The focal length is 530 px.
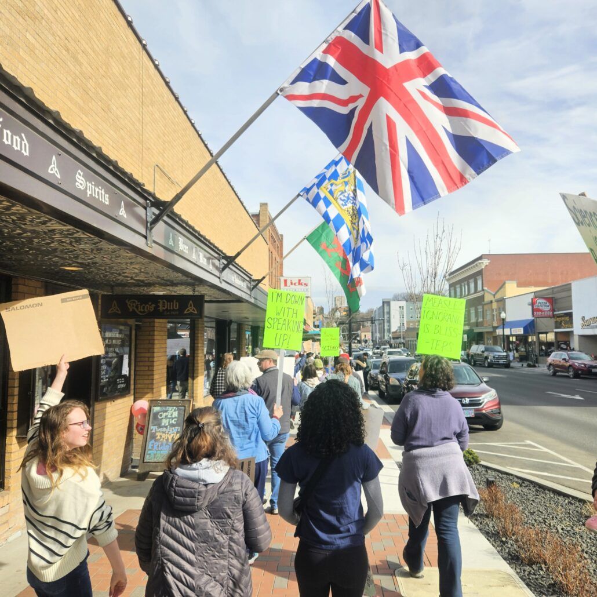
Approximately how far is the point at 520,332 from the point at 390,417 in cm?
4047

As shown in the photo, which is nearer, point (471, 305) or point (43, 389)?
point (43, 389)

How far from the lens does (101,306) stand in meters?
7.10

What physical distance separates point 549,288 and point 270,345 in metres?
45.7

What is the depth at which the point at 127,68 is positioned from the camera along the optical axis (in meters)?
6.74

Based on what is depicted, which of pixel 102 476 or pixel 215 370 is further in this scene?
pixel 215 370

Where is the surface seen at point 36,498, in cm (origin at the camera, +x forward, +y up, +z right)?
(262, -100, -130)

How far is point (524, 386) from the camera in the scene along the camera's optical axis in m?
23.5

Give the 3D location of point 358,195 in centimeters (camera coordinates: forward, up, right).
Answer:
(1038, 204, 118)

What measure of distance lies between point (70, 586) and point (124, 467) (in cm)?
561

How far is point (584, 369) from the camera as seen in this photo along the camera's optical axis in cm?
2870

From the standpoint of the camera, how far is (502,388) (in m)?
22.8

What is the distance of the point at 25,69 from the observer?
14.7 ft

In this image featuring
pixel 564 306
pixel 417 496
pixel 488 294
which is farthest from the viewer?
pixel 488 294

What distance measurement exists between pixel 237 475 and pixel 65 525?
92 cm

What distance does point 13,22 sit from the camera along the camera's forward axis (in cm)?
429

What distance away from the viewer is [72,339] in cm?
347

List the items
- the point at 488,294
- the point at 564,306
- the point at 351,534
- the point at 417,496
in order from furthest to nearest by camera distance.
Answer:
the point at 488,294 > the point at 564,306 > the point at 417,496 > the point at 351,534

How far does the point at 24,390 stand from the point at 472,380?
34.1ft

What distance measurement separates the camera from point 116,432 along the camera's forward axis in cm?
769

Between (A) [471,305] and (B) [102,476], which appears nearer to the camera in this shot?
(B) [102,476]

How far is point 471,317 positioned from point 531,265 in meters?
9.84

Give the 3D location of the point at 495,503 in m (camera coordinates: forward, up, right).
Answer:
(5.96, -2.32, 2.23)
